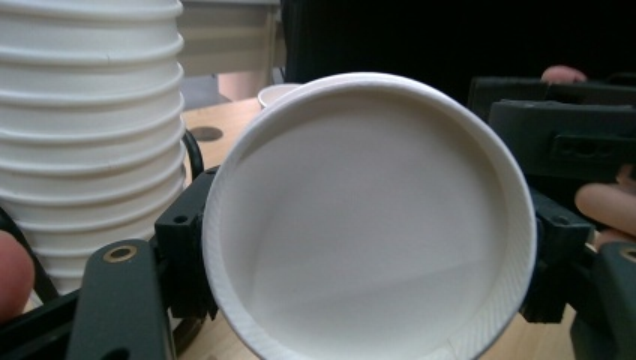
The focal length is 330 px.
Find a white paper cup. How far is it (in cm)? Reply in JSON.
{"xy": [369, 231], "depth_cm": 7.6}
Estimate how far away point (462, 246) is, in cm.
7.5
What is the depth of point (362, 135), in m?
0.073
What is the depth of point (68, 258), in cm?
14.4
